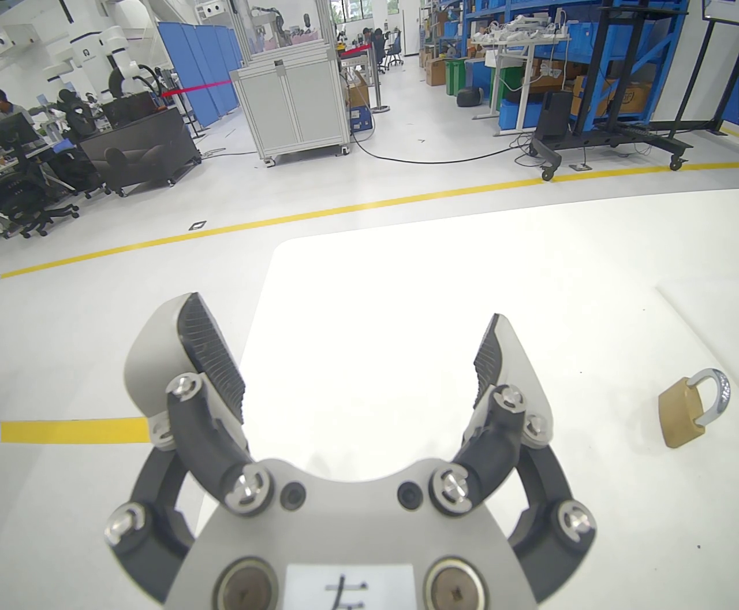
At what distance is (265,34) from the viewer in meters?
2.498

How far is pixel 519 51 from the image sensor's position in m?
2.413

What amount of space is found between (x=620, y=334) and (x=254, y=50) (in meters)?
3.467

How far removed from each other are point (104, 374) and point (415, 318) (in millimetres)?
1560

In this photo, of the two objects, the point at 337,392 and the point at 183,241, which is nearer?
the point at 337,392

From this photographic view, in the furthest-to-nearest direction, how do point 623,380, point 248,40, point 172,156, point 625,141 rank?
point 172,156
point 248,40
point 625,141
point 623,380

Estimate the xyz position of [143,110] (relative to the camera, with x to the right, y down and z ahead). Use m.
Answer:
(-2.249, -2.034, 2.687)

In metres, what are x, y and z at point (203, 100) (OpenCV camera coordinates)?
(-2.758, -3.631, 4.663)

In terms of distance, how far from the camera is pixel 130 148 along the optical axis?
264.6 cm

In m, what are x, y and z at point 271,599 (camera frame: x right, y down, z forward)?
(-0.016, 0.052, 0.045)

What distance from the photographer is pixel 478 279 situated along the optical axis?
1.093 ft

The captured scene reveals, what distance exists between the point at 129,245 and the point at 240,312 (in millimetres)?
1502

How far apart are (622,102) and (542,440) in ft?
11.450

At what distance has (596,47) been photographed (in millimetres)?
1594

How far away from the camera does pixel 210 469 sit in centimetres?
6.3

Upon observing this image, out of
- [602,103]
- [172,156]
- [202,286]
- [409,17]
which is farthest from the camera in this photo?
[409,17]

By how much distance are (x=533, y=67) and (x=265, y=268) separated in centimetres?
302.7

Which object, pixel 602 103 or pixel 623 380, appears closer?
pixel 623 380

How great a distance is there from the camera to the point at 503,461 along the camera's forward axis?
6.8 centimetres

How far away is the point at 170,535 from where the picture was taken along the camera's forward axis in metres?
0.060

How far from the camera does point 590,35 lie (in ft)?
6.167

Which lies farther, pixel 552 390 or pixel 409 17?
pixel 409 17

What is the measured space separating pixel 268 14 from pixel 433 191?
2.458 m
